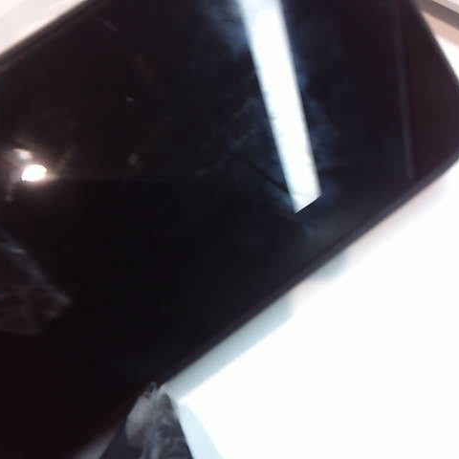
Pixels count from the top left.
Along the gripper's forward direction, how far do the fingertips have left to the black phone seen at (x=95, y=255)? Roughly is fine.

About 2 cm.

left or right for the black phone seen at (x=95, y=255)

Left.

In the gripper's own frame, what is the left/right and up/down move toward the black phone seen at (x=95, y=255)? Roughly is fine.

Left 1 cm / up 2 cm.

